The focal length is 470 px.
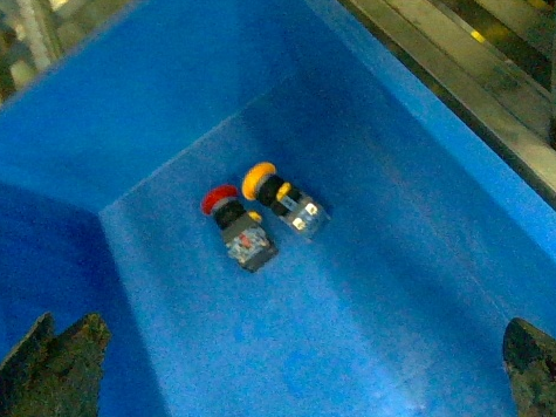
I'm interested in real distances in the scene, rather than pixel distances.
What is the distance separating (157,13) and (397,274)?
296 mm

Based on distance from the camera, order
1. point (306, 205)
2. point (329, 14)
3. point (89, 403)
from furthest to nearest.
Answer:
point (306, 205), point (329, 14), point (89, 403)

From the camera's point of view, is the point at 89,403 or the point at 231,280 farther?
the point at 231,280

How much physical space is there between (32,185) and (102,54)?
159 mm

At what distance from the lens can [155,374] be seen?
16.68 inches

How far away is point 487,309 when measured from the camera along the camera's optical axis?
336 millimetres

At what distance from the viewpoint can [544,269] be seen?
20.3 centimetres

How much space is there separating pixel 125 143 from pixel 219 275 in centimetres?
17.1

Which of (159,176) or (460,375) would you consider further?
(159,176)

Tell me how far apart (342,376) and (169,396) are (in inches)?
6.37

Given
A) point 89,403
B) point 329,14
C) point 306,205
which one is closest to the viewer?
point 89,403

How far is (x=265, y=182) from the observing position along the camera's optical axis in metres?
0.43

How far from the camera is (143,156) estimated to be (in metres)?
0.50

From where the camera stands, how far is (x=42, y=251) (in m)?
0.43

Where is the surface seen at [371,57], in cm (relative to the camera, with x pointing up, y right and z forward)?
(8.5, 5.3, 26.7)

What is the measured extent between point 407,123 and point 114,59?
277mm

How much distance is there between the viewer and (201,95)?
0.47 meters

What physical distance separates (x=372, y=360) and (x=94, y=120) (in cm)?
33.4

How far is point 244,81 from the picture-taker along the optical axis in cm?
48.2

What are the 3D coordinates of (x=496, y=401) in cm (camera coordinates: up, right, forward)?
(-13.0, 14.8, 31.2)

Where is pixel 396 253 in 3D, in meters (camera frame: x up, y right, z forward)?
(-0.037, 0.096, 0.383)

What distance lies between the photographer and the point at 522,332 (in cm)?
9.3
